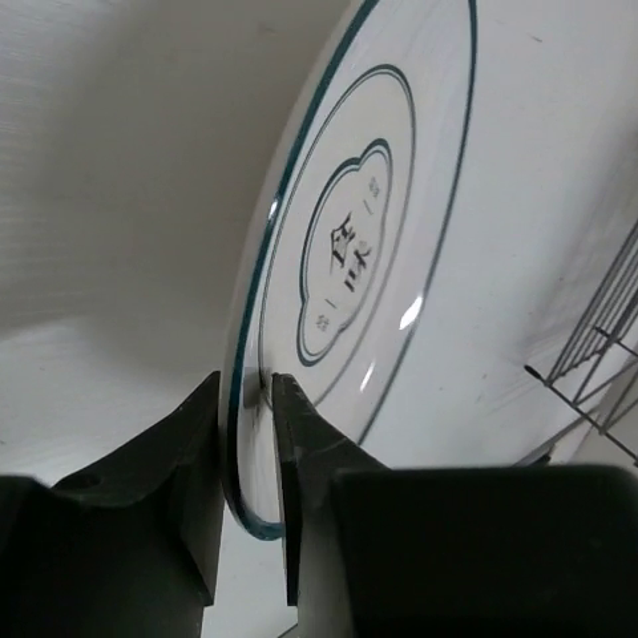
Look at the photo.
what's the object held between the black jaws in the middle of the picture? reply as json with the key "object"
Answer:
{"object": "plate"}
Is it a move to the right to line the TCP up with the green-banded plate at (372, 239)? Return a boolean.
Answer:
True
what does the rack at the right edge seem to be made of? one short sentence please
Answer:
it looks like it's made of dark metal wire.
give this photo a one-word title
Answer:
dishware
